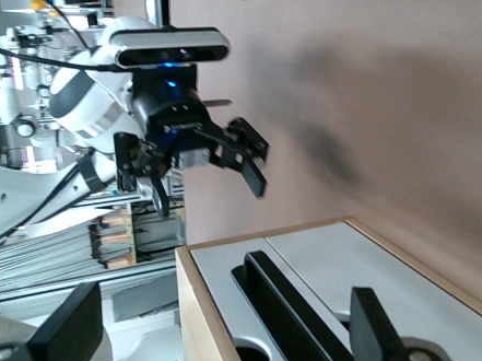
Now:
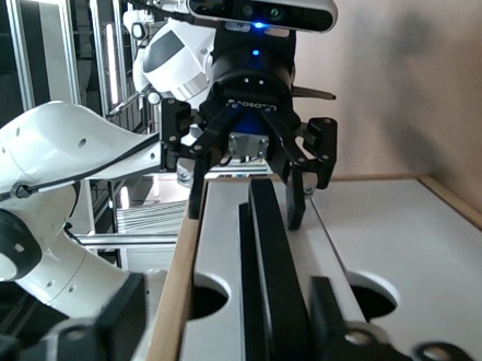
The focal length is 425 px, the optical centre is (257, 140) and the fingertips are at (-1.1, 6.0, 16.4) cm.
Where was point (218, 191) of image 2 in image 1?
[203, 259]
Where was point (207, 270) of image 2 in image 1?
[240, 333]
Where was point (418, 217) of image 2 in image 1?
[356, 254]
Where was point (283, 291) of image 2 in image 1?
[320, 332]
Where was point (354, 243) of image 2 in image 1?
[326, 286]
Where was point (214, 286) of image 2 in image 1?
[252, 345]
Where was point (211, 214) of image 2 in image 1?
[213, 283]
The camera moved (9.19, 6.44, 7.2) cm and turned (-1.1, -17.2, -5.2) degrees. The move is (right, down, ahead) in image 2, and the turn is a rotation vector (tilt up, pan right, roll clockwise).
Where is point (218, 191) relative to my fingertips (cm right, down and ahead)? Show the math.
In image 1: (203, 259)
Lens distortion: small
With the camera's turn undone = (203, 259) rotated by (1.1, 17.2, 5.2) degrees = (321, 251)
Disparity in x = 321 − 218 = 103 px
Pixels from centre = 321 − 257 = 64 px
Depth = (focal length × move right − pixels from centre × move ahead) ÷ disparity = (425 × 9.19 − 64 × 7.2) ÷ 103 = (3905.75 − 460.8) ÷ 103 = 3444.95 ÷ 103 = 33.4 cm
Right of the camera = (x − centre x) × depth ÷ focal length = (218 − 257) × 33.4 ÷ 425 = -3.1 cm
Down from the camera = (y − centre y) × depth ÷ focal length = (191 − 140) × 33.4 ÷ 425 = 4.0 cm
From the fingertips = (right, down, depth) − fingertips = (-3.1, 4.0, 33.4) − (-1.1, 6.0, 16.4) = (-2.0, -2.0, 17.0) cm
Between the fingers? no
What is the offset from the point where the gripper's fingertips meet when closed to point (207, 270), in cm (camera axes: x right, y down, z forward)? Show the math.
In image 1: (240, 333)
Lens distortion: small
With the camera's turn undone = (240, 333) rotated by (1.1, 17.2, 5.2) degrees = (352, 332)
Disparity in x = 352 − 207 = 145 px
Pixels from centre = 352 − 257 = 95 px
Depth = (focal length × move right − pixels from centre × move ahead) ÷ disparity = (425 × 9.19 − 95 × 7.2) ÷ 145 = (3905.75 − 684) ÷ 145 = 3221.75 ÷ 145 = 22.2 cm
Right of the camera = (x − centre x) × depth ÷ focal length = (207 − 257) × 22.2 ÷ 425 = -2.6 cm
Down from the camera = (y − centre y) × depth ÷ focal length = (270 − 140) × 22.2 ÷ 425 = 6.8 cm
From the fingertips = (right, down, depth) − fingertips = (-2.6, 6.8, 22.2) − (-1.1, 6.0, 16.4) = (-1.5, 0.8, 5.8) cm
Between the fingers? no
